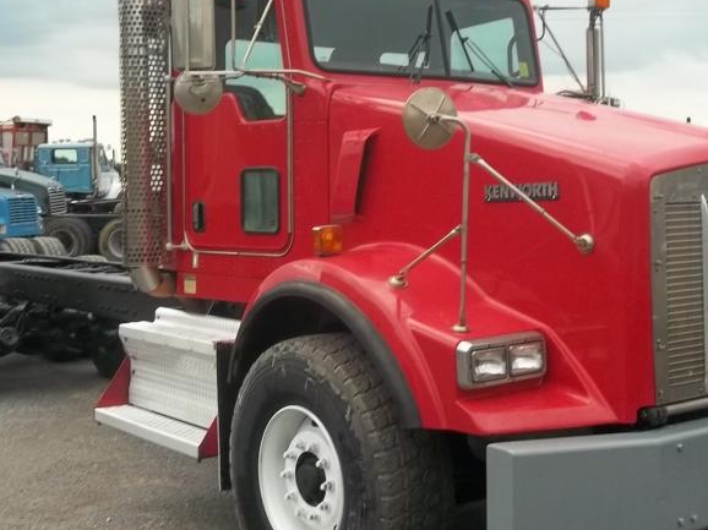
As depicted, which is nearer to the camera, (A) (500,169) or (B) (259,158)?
(A) (500,169)

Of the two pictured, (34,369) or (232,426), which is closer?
(232,426)

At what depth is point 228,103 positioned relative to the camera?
5.02m

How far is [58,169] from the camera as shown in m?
26.4

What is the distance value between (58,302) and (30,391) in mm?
1048

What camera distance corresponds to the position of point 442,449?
3751 millimetres

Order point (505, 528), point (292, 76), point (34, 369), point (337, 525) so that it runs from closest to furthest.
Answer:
point (505, 528) → point (337, 525) → point (292, 76) → point (34, 369)

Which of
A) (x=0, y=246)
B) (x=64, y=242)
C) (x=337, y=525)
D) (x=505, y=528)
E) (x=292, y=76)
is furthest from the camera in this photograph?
(x=64, y=242)

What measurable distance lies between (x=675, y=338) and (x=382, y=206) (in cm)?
132

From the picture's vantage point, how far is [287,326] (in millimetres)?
4489

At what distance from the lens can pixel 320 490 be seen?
4034mm

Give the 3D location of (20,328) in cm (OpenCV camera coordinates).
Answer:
(-269, 51, 860)

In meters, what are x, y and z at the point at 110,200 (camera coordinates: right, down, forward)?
(-5.10, -1.37, 22.19)

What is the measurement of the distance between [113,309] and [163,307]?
3.69 ft

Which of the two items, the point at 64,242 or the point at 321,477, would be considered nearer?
the point at 321,477

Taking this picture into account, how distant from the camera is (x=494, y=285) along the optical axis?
3.83 metres

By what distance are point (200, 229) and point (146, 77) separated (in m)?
0.82

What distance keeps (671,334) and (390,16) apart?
7.13ft

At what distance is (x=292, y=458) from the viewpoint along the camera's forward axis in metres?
4.10

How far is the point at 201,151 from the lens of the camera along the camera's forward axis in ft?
17.2

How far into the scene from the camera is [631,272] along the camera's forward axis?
3449 mm

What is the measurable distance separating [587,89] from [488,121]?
6.01 ft

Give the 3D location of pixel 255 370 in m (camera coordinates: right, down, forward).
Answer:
(-0.39, 0.41, 4.20)
